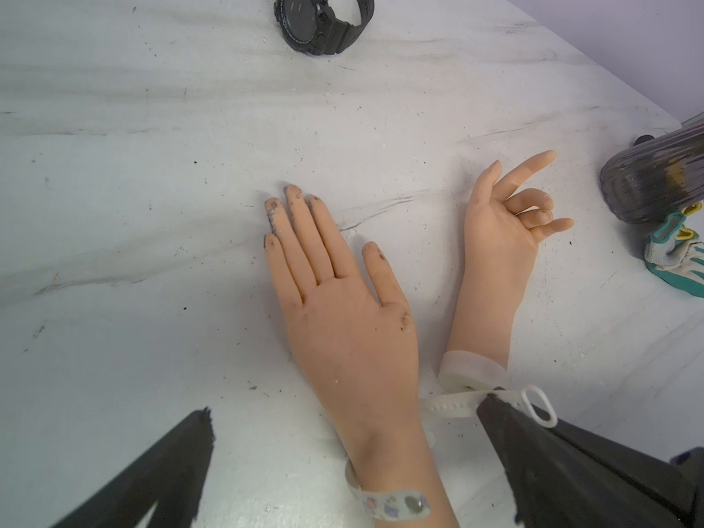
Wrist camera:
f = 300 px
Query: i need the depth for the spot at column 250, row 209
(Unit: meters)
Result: 0.226 m
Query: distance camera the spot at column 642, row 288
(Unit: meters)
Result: 0.398 m
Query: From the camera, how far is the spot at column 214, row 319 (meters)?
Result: 0.199 m
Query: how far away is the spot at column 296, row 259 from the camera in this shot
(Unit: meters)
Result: 0.208 m
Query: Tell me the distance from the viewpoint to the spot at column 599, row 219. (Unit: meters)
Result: 0.402 m
